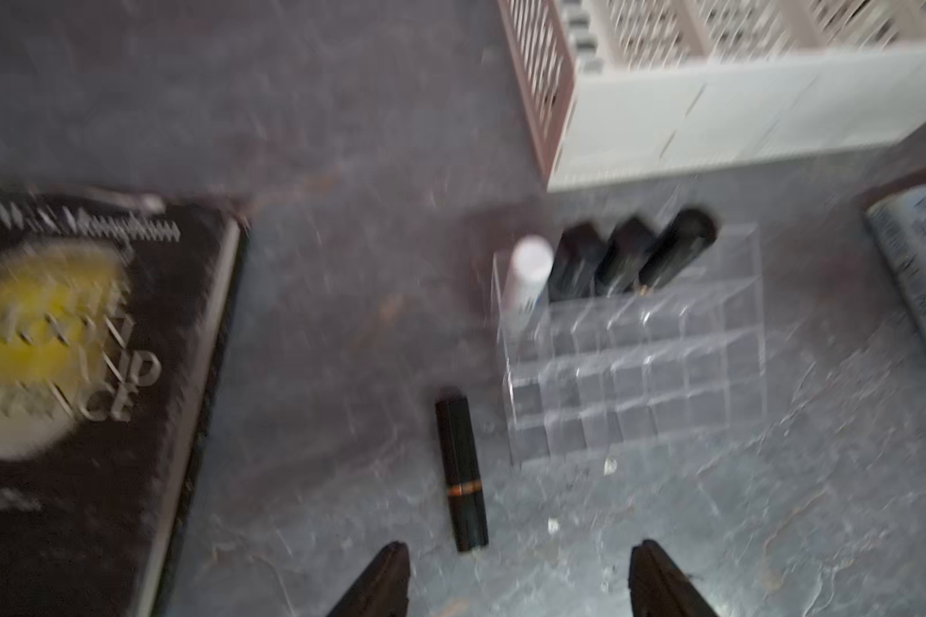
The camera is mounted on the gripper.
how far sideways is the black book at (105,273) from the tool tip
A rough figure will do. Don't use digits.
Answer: left nine inches
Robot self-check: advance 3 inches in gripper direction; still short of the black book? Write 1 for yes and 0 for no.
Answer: 1
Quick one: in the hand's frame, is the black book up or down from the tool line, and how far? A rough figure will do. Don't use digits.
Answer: up one inch
